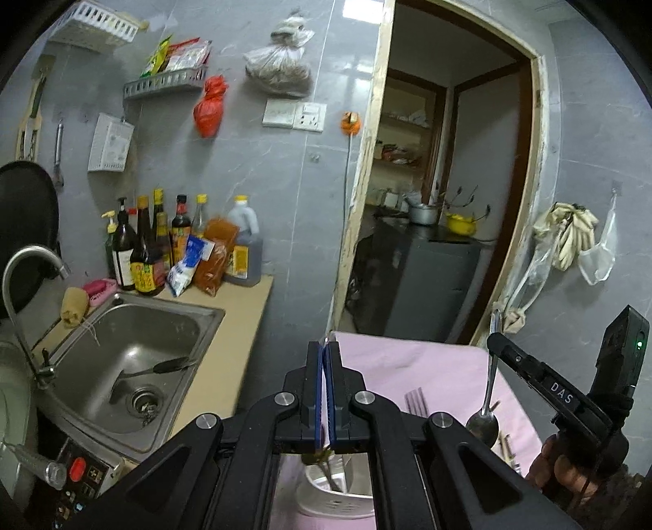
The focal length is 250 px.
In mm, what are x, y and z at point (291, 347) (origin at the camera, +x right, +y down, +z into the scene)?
(-114, 239, 922)

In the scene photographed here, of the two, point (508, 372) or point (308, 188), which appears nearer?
point (308, 188)

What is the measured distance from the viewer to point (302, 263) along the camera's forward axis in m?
0.783

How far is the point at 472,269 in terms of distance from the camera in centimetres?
124.6

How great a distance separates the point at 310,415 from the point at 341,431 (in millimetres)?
12

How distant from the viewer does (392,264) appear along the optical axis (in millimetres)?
1329

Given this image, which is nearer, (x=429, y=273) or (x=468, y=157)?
(x=429, y=273)

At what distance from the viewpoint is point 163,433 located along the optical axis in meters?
0.260

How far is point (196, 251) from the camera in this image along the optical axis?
24.67 inches

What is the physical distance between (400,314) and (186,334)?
3.558 feet

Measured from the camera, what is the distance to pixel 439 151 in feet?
5.449

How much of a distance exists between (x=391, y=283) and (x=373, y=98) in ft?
3.137

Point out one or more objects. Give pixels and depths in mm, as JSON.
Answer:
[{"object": "beige countertop", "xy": [241, 322], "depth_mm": 551}, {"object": "steel sink", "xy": [133, 350], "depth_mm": 521}]

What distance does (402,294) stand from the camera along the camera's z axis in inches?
49.51

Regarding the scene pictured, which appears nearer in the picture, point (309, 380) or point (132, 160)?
point (309, 380)

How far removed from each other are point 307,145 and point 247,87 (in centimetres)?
26.4

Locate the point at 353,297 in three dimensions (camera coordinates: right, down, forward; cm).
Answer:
(24.3, 9.8, 190.3)

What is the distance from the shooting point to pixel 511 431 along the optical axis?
0.336m
